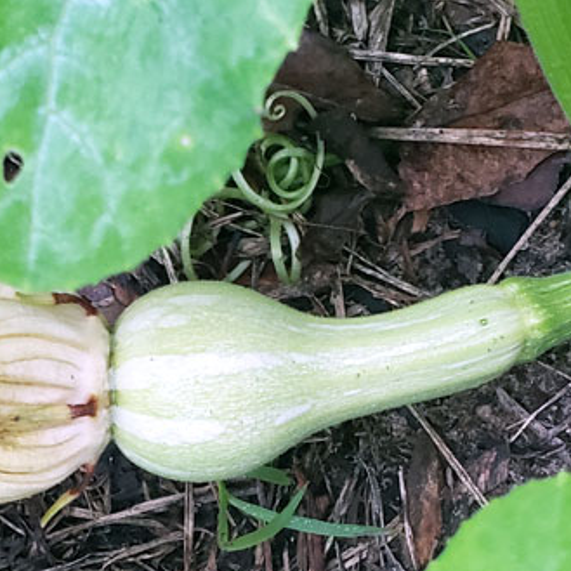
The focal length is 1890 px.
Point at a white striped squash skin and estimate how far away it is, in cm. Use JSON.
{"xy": [290, 370], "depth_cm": 40.1}
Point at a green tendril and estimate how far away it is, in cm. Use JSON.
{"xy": [275, 191], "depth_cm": 45.1}
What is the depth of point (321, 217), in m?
0.456
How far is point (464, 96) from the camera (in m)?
0.448
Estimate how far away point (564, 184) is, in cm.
44.8
